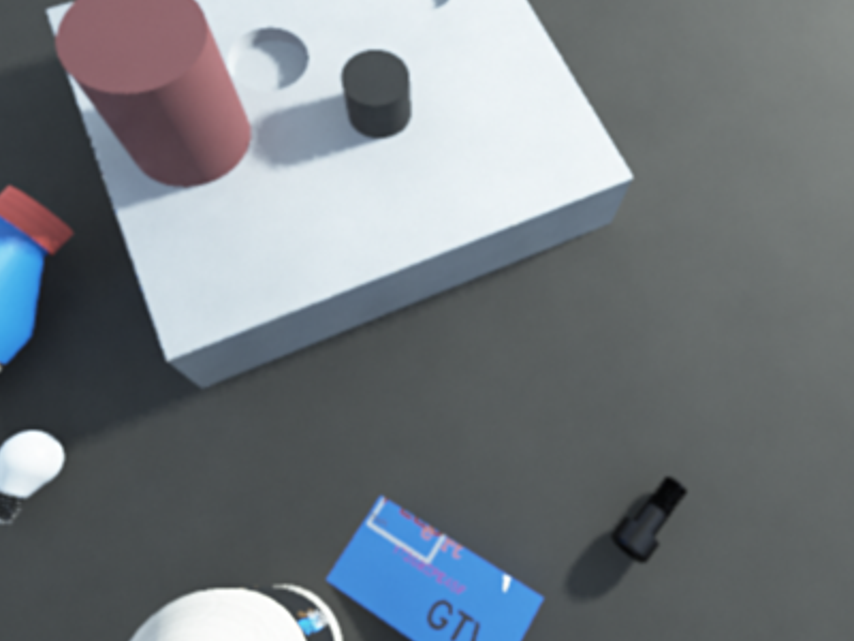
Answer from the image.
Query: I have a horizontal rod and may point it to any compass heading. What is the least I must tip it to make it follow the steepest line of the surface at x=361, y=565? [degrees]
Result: About 12°.
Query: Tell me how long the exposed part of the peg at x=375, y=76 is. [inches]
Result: About 1 inch.
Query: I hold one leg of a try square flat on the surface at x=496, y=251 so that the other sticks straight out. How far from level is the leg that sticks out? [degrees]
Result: About 0°.
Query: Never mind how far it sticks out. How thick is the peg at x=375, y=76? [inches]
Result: About 1 inch.
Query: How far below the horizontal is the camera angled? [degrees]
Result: About 70°.
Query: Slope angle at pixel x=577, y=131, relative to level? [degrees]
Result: About 0°.
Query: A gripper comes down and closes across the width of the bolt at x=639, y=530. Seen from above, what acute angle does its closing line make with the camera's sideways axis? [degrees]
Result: About 45°.
